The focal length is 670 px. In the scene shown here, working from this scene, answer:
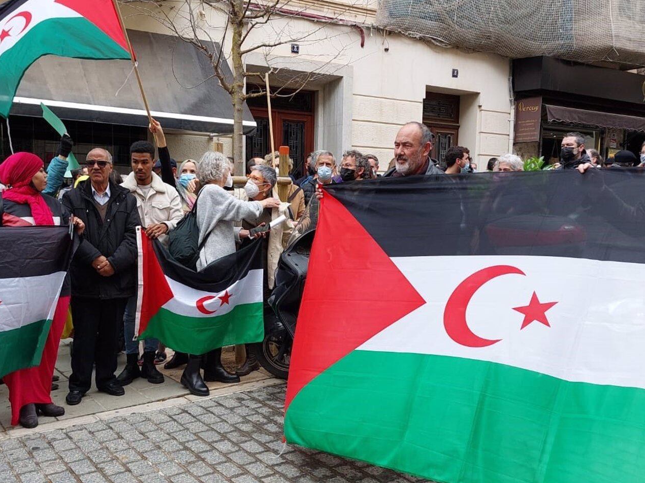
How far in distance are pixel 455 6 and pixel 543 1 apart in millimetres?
2055

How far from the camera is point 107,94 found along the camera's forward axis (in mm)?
9754

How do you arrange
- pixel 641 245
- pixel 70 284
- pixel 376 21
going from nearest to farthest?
pixel 641 245 < pixel 70 284 < pixel 376 21

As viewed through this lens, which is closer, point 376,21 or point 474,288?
point 474,288

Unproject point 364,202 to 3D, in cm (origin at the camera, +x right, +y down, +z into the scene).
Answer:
(24, -22, 386)

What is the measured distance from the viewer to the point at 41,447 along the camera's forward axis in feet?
13.3

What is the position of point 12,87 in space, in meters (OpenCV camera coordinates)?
(-2.39, -1.19, 5.14)

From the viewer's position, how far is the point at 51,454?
395 cm

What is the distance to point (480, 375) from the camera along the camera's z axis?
3151 mm

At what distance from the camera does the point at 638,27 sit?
14971 millimetres

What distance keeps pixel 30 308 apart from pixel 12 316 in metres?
0.13

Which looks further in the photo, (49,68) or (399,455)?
(49,68)

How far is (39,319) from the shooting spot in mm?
4447

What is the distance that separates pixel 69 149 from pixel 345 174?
2.62m

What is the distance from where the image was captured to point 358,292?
371cm

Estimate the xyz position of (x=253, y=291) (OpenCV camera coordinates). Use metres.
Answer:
(-0.57, 0.42, 5.49)

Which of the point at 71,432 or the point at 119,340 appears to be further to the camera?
the point at 119,340

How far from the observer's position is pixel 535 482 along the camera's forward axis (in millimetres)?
2844

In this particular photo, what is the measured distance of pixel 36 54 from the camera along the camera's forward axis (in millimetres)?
5053

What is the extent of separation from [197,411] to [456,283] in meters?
2.35

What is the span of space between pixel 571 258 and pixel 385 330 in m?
1.00

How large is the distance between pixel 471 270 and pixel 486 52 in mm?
11761

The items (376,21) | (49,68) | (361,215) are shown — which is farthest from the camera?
(376,21)
